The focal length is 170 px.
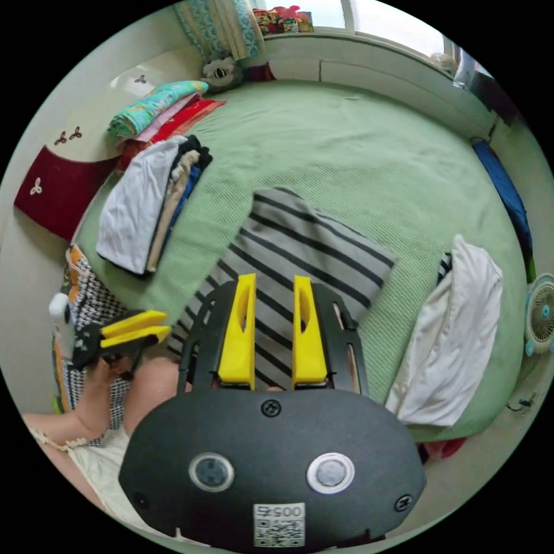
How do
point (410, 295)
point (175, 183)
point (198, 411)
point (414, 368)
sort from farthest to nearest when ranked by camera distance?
point (175, 183) → point (410, 295) → point (414, 368) → point (198, 411)

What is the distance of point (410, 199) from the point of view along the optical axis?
0.28m

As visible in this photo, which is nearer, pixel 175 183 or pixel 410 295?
pixel 410 295

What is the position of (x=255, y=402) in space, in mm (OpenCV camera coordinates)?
(-7, 41, 45)

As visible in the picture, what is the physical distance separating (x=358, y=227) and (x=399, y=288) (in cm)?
13.4

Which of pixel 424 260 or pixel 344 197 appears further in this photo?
pixel 344 197

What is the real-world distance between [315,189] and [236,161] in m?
0.24

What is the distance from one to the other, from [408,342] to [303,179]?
38.8cm

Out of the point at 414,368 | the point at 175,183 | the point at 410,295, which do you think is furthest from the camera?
the point at 175,183

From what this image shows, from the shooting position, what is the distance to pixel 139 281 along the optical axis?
0.35 metres

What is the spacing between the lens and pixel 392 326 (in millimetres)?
223

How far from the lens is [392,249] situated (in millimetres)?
258

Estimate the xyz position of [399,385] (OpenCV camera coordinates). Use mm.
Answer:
(197, 171, 184)

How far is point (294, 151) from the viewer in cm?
36.9

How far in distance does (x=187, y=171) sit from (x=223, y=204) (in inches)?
5.30

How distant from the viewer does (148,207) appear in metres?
0.30

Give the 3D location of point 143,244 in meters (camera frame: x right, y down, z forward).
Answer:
(-0.304, -0.076, 0.302)

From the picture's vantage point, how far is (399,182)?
0.30 meters

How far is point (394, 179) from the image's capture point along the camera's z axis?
30.5 centimetres

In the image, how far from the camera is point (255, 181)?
0.35 meters

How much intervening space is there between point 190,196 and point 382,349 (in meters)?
0.54

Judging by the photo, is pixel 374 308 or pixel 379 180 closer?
pixel 374 308

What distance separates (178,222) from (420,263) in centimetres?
53.7
